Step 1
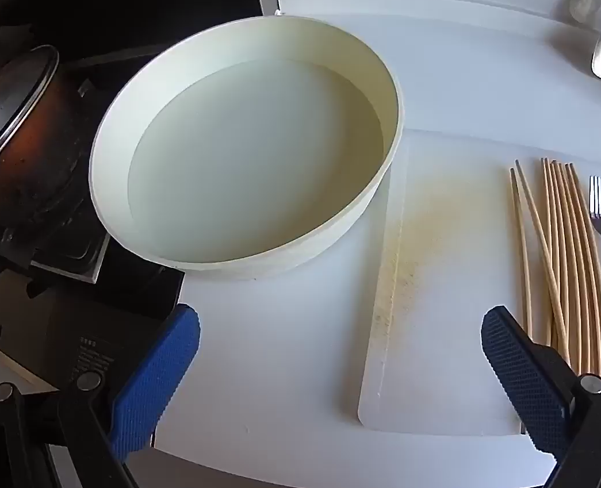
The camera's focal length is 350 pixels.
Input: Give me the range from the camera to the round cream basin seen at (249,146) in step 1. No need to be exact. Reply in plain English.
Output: Approximately 0.33 metres.
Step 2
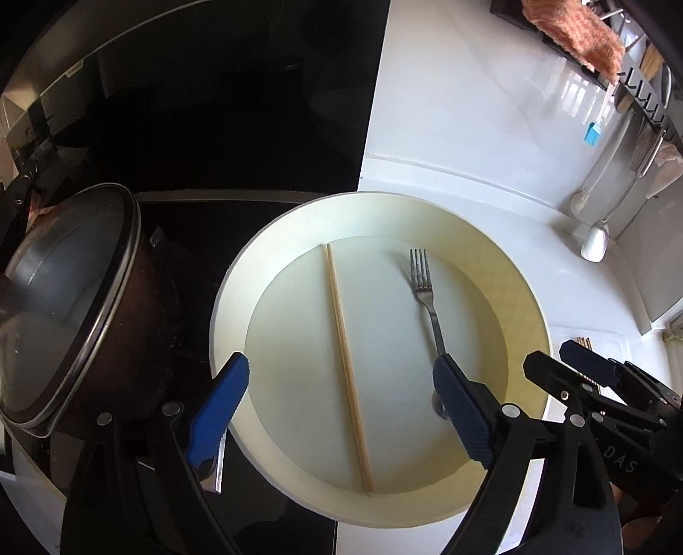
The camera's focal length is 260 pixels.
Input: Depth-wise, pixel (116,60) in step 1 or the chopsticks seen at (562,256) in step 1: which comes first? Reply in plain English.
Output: The chopsticks seen at (562,256) in step 1, it seems.
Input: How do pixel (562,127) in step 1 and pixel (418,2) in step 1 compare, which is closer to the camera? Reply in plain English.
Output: Pretty sure it's pixel (562,127) in step 1.
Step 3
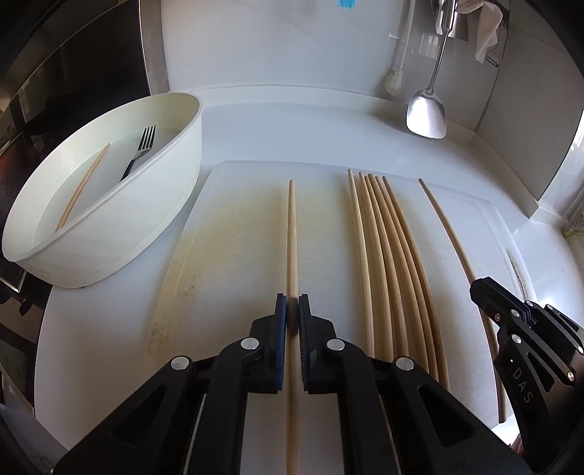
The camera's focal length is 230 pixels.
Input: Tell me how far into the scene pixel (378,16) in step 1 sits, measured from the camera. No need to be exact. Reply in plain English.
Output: 0.43 metres.
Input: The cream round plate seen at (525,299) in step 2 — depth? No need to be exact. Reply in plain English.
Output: 0.22 metres, roughly.
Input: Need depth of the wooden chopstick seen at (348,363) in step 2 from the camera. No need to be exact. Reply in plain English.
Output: Depth: 0.21 metres.
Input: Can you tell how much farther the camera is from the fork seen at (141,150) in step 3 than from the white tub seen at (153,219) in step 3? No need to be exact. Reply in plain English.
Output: Around 0.07 metres deeper.
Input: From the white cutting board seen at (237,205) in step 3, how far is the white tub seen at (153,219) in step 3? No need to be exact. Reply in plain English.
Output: Estimated: 0.07 metres.
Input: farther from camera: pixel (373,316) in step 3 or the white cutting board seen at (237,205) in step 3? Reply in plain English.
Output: My answer is the white cutting board seen at (237,205) in step 3.
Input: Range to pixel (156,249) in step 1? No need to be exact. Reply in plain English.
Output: Close to 0.30 metres.
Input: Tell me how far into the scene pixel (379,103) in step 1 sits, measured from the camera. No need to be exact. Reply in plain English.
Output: That's 0.31 metres.
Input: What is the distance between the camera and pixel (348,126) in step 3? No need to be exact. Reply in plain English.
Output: Roughly 0.33 metres.
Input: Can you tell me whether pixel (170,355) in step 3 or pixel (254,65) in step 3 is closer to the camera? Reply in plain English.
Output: Pretty sure it's pixel (170,355) in step 3.
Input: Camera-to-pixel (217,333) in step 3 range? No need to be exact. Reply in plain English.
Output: Approximately 0.12 metres.
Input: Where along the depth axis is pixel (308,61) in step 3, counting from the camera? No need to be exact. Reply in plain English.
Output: Roughly 0.32 metres.
